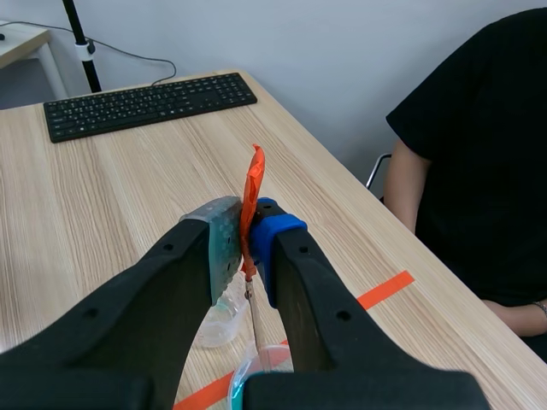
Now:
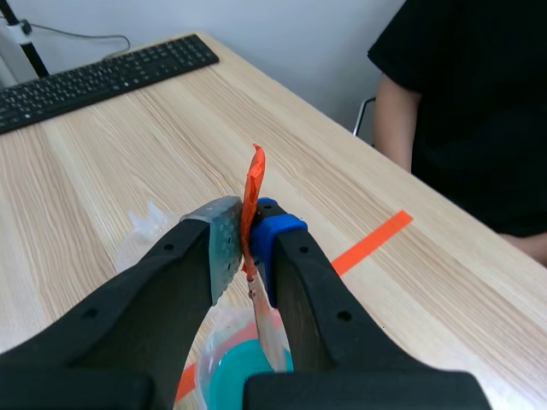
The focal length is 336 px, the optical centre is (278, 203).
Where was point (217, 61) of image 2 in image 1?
[255, 101]
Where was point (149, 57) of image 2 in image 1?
[195, 89]
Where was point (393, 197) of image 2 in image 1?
[399, 257]
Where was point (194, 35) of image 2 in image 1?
[237, 74]
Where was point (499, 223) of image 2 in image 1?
[488, 289]
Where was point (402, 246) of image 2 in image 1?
[403, 303]
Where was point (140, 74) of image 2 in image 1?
[185, 104]
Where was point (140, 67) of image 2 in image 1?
[186, 98]
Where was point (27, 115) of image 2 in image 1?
[82, 128]
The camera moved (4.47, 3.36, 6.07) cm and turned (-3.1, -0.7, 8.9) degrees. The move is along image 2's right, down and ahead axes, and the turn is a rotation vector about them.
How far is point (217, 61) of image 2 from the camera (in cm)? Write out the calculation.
Same point in image 1: (255, 101)
Lens distortion: small
Corrected for the turn = (255, 101) rotated by (3.1, 0.7, -8.9) degrees = (242, 86)
Disparity in x = 242 − 217 = 25 px
Pixels from centre = 242 − 278 = -36 px
Depth = (focal length × move right − pixels from centre × move ahead) ÷ disparity = (336 × 4.47 − (-36) × 6.07) ÷ 25 = (1501.92 − (-218.52)) ÷ 25 = 1720.44 ÷ 25 = 68.8 cm
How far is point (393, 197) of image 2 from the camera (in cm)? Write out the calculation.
Same point in image 1: (399, 257)
Lens distortion: small
Corrected for the turn = (399, 257) rotated by (3.1, 0.7, -8.9) degrees = (408, 219)
Disparity in y = 219 − 197 = 22 px
Pixels from centre = 219 − 203 = 16 px
Depth = (focal length × move down − pixels from centre × move ahead) ÷ disparity = (336 × 3.36 − 16 × 6.07) ÷ 22 = (1128.96 − 97.12) ÷ 22 = 1031.84 ÷ 22 = 46.9 cm
